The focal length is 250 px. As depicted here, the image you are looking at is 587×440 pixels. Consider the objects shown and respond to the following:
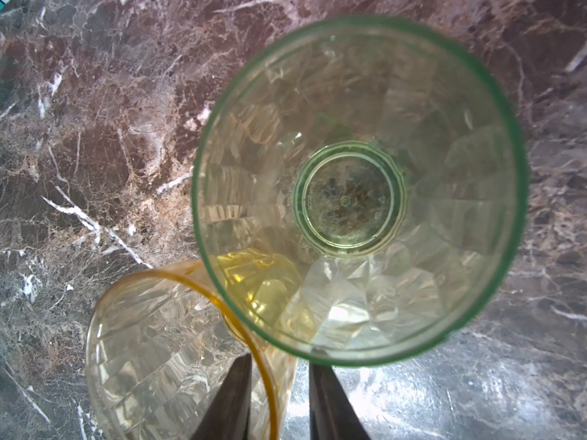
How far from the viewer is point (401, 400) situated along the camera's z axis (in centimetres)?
15.2

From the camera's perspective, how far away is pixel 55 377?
24.1cm

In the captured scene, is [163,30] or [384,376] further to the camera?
[163,30]

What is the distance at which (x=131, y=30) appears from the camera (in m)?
0.185

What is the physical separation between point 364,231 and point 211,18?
16.7 centimetres

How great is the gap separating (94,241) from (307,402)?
0.218 meters

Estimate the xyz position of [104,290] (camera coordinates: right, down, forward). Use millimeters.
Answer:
(-173, 60, 212)

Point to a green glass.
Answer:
(356,191)

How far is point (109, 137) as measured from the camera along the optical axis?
198 mm

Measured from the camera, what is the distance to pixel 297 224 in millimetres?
159

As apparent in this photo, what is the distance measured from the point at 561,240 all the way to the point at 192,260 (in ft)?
0.708

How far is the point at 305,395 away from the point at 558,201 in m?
0.176

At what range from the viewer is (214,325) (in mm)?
184

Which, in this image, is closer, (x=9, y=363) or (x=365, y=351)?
(x=365, y=351)

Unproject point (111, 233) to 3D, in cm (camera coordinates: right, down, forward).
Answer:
(-15.9, 1.1, 20.5)

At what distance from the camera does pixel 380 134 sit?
145 mm

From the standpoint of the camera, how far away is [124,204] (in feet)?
0.653

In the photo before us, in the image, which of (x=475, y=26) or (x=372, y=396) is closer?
(x=475, y=26)
